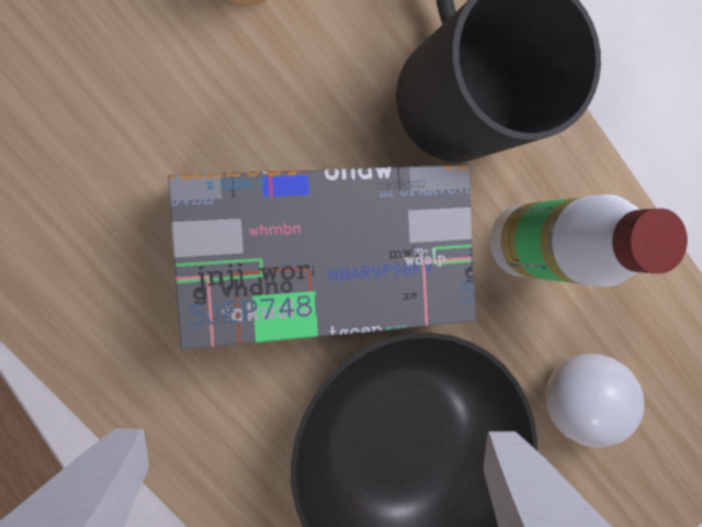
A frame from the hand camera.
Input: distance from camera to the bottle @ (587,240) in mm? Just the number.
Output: 287
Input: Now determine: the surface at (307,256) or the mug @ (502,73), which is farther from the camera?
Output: mug @ (502,73)
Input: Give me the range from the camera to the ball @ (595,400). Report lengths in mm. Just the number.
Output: 342
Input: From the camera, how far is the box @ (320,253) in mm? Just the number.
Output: 299
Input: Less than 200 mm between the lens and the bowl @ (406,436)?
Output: No.
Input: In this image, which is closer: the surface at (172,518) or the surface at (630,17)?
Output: surface at (172,518)
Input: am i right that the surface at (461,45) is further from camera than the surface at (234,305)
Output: Yes.
